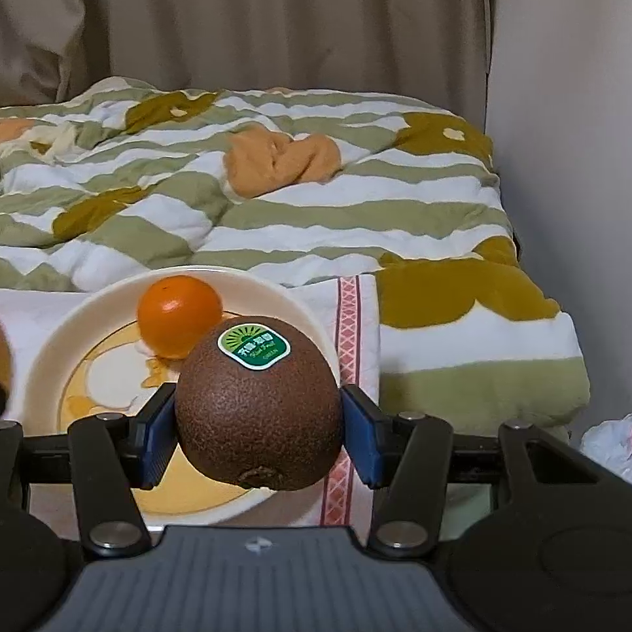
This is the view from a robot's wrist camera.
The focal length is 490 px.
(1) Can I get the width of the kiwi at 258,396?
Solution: I'd estimate 44 millimetres.
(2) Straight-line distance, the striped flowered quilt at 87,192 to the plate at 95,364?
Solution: I'd say 650 millimetres.
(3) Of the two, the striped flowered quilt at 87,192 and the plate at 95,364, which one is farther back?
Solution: The striped flowered quilt is further away.
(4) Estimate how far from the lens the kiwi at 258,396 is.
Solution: 118 millimetres from the camera.
